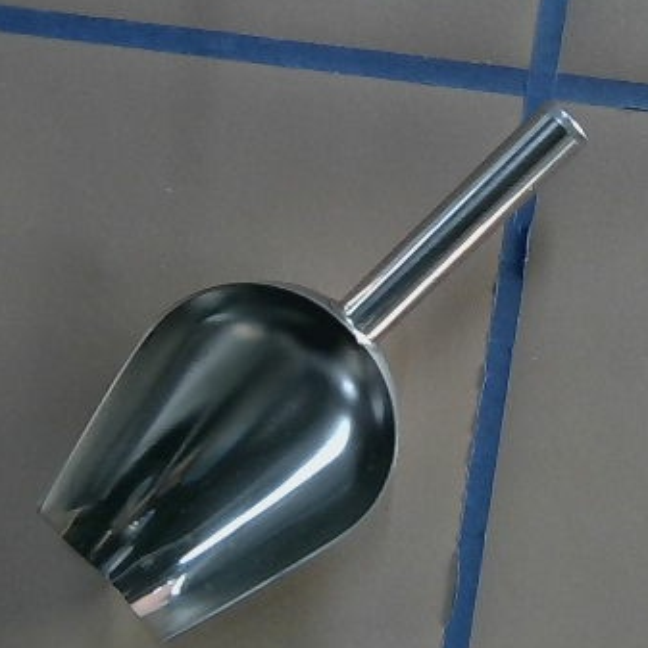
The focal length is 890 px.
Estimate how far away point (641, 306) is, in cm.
33.0
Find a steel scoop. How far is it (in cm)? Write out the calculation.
Position in the image: (237, 445)
Opposite edges: (105, 574), (566, 113)
Size in the image = √((566 − 105)² + (574 − 113)²) = 652 px
True size ≈ 23.3 cm
Distance from the camera = focal length × true size / size in the image = 890 × 23.3 / 652 = 31.8 cm
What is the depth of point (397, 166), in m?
0.333
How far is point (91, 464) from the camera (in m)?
0.321
